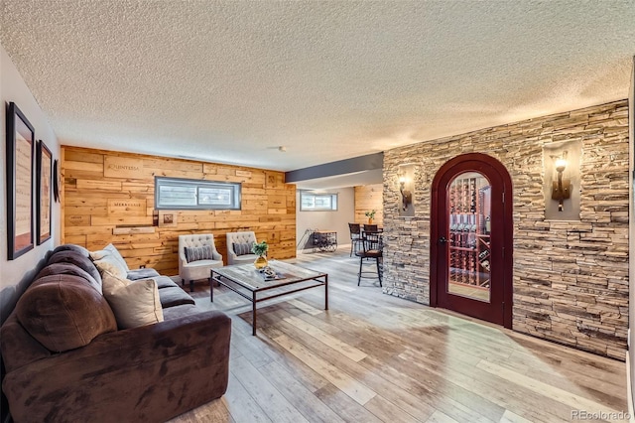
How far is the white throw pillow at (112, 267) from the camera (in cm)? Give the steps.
Edge pixels: (94, 261), (126, 273)
Real span: about 31.2 cm
Span in the image = sqrt((126 - 94)^2 + (273 - 261)^2) = 34 px
Focal length: about 270 px
Depth = focal length * real span / span in the image = 270 * 31.2 / 34 = 247.8 cm
